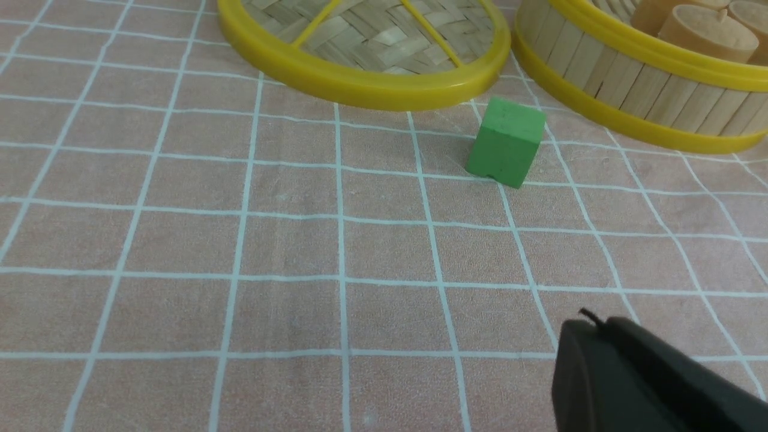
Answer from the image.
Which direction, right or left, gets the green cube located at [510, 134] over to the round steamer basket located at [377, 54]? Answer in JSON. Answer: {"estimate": "left"}
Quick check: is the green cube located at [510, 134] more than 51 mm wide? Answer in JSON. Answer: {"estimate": false}
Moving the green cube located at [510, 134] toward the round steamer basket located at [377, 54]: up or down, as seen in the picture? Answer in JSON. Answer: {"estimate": "up"}
